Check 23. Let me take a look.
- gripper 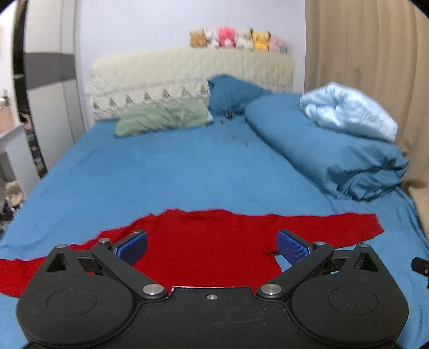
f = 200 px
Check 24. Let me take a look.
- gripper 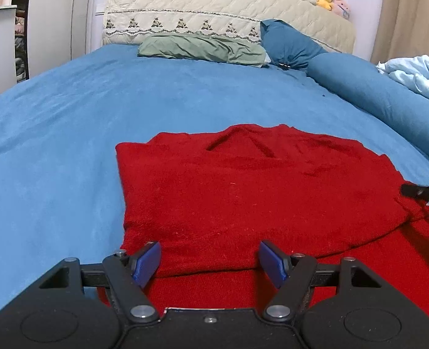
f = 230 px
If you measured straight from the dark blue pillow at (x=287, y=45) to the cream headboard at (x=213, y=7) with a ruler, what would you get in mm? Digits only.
532
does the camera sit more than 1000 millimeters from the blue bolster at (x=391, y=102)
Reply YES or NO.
NO
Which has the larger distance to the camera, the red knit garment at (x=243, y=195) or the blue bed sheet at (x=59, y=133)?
blue bed sheet
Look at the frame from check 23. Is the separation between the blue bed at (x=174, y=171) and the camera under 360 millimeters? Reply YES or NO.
NO
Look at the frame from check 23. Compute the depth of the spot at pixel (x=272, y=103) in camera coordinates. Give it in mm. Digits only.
1024
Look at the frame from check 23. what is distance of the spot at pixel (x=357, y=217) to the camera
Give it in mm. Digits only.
500
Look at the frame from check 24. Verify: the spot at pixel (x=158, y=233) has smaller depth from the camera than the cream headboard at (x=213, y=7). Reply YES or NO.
YES
